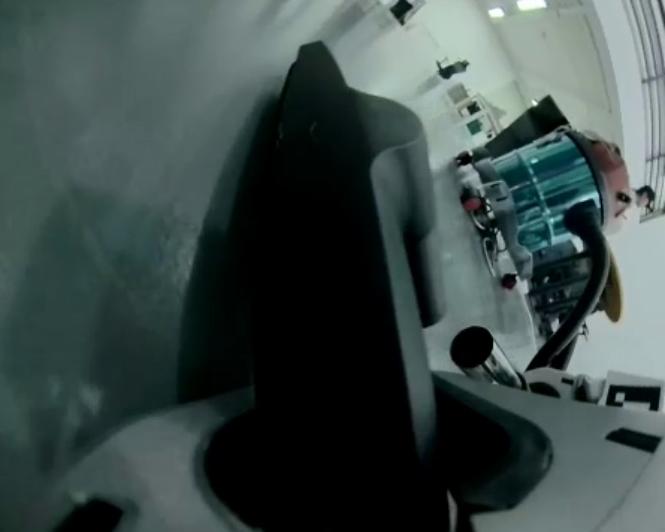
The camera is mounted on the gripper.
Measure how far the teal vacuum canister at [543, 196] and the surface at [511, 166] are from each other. Straight line: 112 mm.
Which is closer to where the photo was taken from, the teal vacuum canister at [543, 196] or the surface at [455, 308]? The surface at [455, 308] is nearer the lens.
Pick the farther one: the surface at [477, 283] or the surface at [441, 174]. That would be the surface at [441, 174].
